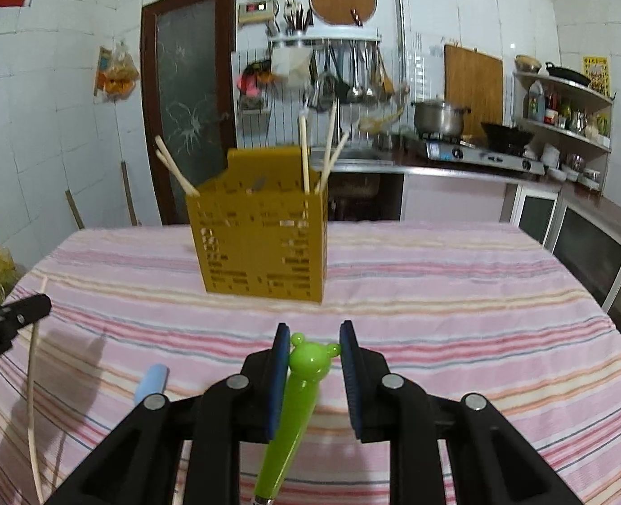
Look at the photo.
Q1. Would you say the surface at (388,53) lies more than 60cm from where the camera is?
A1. Yes.

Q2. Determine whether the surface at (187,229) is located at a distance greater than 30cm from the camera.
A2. Yes.

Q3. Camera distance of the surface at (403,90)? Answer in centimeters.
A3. 125.2

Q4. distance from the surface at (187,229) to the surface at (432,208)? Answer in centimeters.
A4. 97.2

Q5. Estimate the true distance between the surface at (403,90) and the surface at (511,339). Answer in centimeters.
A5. 143.4

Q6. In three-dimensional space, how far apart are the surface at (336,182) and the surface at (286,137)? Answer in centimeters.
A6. 57.2

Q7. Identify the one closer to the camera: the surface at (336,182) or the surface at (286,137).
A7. surface at (336,182)

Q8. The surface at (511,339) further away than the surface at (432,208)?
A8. No.

